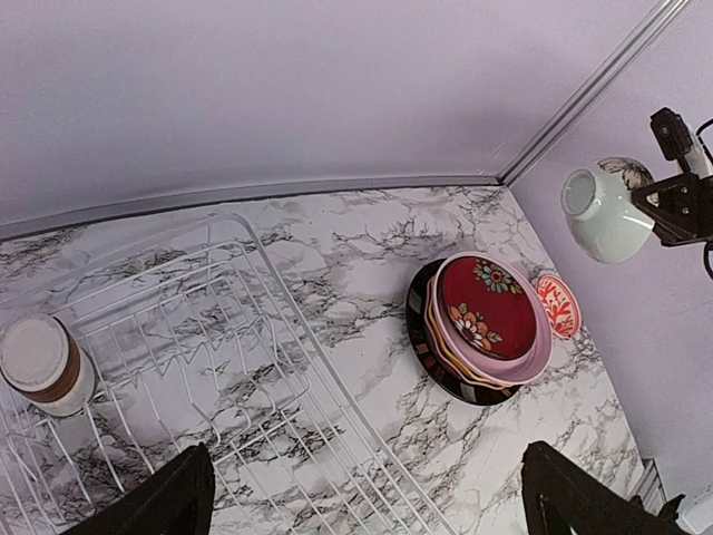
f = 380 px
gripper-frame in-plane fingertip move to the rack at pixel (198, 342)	Left 18.0 centimeters, down 13.2 centimeters
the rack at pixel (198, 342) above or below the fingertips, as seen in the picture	Above
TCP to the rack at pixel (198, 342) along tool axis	25.0 centimeters
